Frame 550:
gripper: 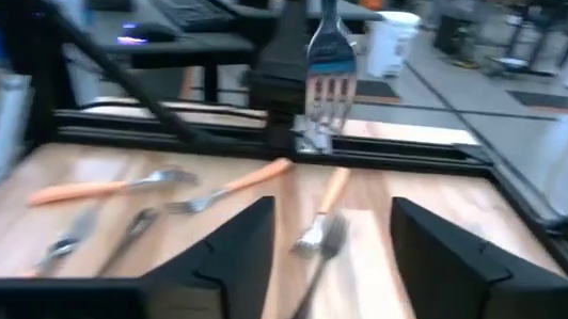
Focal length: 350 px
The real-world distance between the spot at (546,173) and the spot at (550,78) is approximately 250 cm.
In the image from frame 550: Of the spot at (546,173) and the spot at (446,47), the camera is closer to the spot at (546,173).
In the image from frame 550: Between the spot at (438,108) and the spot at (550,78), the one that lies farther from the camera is the spot at (550,78).
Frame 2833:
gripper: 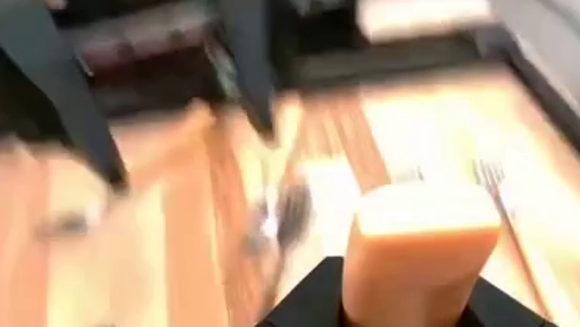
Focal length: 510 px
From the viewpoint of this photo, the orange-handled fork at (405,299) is 8 cm away.
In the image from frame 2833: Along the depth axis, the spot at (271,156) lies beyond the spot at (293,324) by 43 cm.
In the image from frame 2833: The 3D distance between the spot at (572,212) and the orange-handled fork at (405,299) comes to 43 cm.
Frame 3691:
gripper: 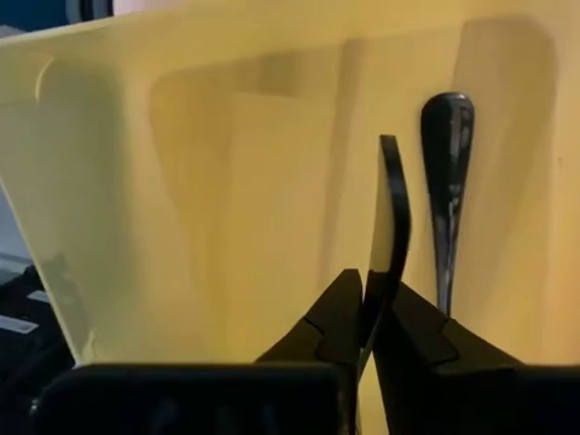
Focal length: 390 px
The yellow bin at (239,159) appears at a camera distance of 18 cm.
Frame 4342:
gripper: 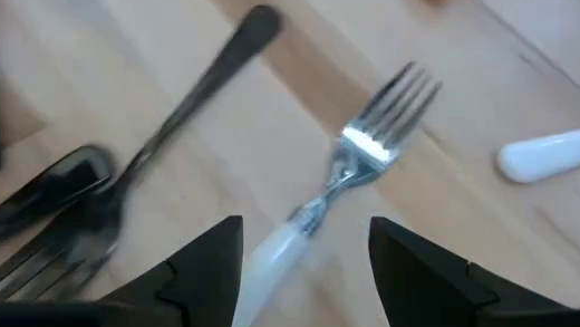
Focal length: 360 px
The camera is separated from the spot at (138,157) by 14 cm.
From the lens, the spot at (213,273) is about 7 cm away.
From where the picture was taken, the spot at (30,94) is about 14 cm away.
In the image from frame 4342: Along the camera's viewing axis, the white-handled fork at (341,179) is 15 cm out.
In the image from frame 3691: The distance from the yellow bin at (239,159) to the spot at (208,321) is 9 cm.
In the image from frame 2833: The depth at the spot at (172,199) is 47 cm.
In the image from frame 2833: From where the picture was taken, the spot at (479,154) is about 49 cm away.
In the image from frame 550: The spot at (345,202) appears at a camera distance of 50 cm.
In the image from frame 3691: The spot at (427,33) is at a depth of 14 cm.
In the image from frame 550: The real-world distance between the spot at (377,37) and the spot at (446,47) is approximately 163 cm.
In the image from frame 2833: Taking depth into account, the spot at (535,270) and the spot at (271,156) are 26 cm apart.
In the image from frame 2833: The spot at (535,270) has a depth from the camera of 38 cm.
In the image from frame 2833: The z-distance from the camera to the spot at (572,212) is 43 cm.
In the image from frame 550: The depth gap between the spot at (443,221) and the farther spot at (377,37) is 324 cm.
